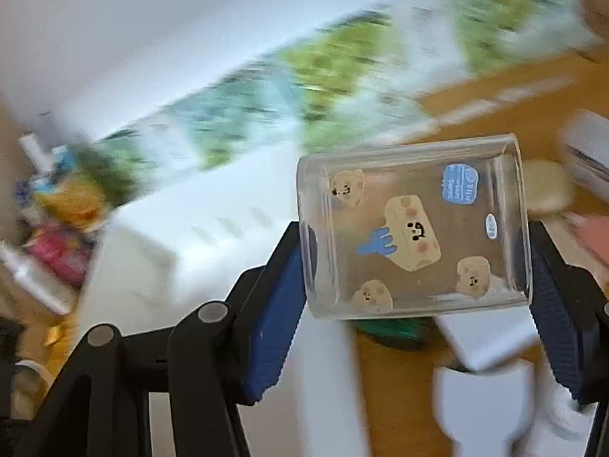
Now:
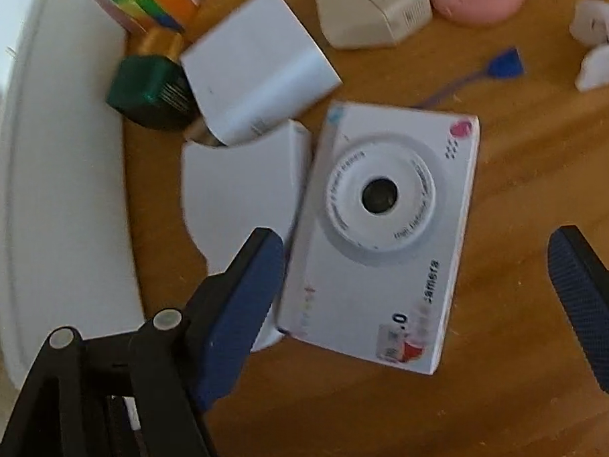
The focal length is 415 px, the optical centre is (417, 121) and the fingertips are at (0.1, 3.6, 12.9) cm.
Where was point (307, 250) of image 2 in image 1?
[538, 439]
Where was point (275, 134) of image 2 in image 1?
[514, 369]
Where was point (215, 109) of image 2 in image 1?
[467, 350]
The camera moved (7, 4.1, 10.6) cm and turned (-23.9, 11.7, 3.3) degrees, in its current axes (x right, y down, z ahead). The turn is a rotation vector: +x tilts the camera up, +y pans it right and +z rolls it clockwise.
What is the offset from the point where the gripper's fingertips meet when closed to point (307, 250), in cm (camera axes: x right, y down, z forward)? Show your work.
In image 1: (538, 439)
Lens distortion: too large to triangulate
Depth by eye: about 14.0 cm
Right of the camera: about -4.0 cm
Down from the camera: about 4.6 cm
From the fingertips = (right, down, depth) - fingertips = (-4.0, 4.6, 14.0) - (0.1, 3.6, 12.9) = (-4.1, 1.0, 1.1) cm
Between the fingers? maybe
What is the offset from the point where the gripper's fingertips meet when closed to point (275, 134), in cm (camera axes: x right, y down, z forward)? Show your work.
In image 1: (514, 369)
Lens distortion: too large to triangulate
Depth by eye: about 15.5 cm
Right of the camera: about -5.6 cm
Down from the camera: about 0.5 cm
From the fingertips = (right, down, depth) - fingertips = (-5.6, 0.5, 15.5) - (0.1, 3.6, 12.9) = (-5.7, -3.1, 2.6) cm
Between the fingers? no
